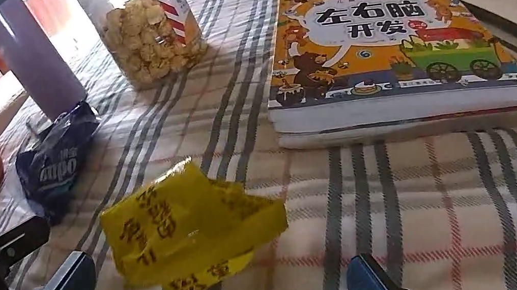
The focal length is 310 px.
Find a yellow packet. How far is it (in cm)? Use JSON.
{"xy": [188, 230], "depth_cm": 10.8}
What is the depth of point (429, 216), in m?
0.11
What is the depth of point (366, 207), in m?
0.12
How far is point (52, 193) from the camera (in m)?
0.21
